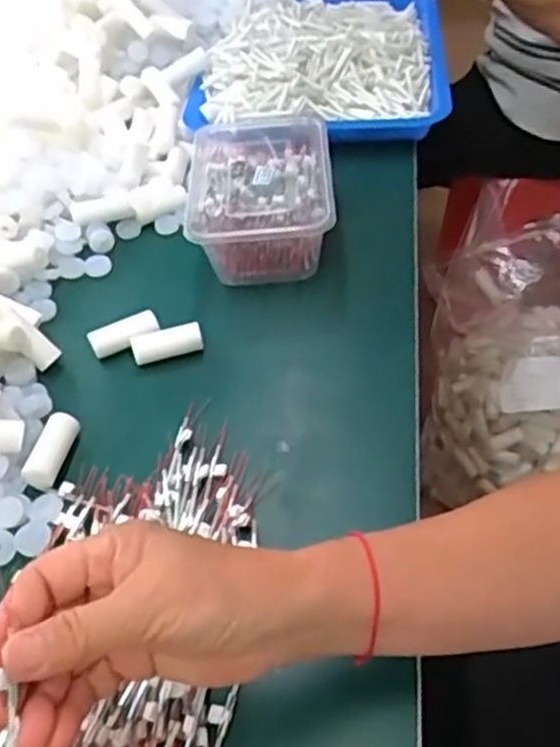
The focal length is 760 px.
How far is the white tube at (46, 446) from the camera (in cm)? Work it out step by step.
Endpoints: (69, 414), (32, 487)
True span ~ 5.2 cm
Apparent span = sqrt((69 - 32)**2 + (487 - 414)**2) = 82 px
Distance from the camera = focal length * true span / apparent span = 760 * 5.2 / 82 = 48.2 cm
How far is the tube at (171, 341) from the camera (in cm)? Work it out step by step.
Endpoints: (132, 353), (202, 334)
True span ~ 5.2 cm
Apparent span = sqrt((202 - 132)**2 + (353 - 334)**2) = 73 px
Distance from the camera = focal length * true span / apparent span = 760 * 5.2 / 73 = 54.1 cm
